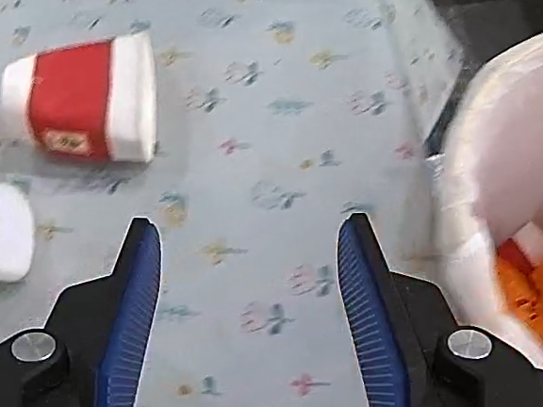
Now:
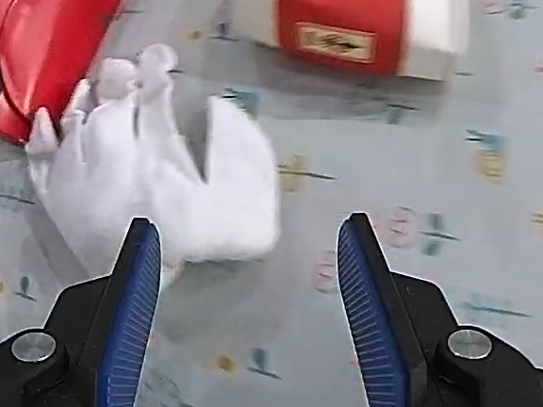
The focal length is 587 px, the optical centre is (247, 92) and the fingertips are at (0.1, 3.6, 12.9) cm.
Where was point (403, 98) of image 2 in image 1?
[121, 175]
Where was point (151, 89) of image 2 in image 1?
out of view
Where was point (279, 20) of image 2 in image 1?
[32, 130]
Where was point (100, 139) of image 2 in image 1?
out of view
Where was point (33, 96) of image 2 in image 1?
out of view
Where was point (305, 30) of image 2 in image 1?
[48, 135]
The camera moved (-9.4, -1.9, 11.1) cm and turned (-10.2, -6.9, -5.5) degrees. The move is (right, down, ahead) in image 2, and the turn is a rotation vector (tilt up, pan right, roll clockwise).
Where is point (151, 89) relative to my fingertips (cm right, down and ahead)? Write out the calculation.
Match in image 1: out of view, so can't triangulate
Depth by eye ≈ 22.9 cm
Right of the camera = (x − centre x) × depth ÷ focal length = (151 − 247) × 22.9 ÷ 587 = -3.7 cm
Down from the camera = (y − centre y) × depth ÷ focal length = (89 − 92) × 22.9 ÷ 587 = -0.1 cm
Offset = (right, down, depth) − fingertips = (-3.7, -0.1, 22.9) − (0.1, 3.6, 12.9) = (-3.8, -3.7, 10.0) cm
Between the fingers? no
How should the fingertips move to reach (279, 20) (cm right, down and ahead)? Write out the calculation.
Match in image 1: (32, 130)
Lens distortion: too large to triangulate
Depth by eye ≈ 21.5 cm
Right of the camera = (x − centre x) × depth ÷ focal length = (279 − 247) × 21.5 ÷ 587 = 1.2 cm
Down from the camera = (y − centre y) × depth ÷ focal length = (20 − 92) × 21.5 ÷ 587 = -2.6 cm
Offset = (right, down, depth) − fingertips = (1.2, -2.6, 21.5) − (0.1, 3.6, 12.9) = (1.1, -6.2, 8.6) cm
Between the fingers? no
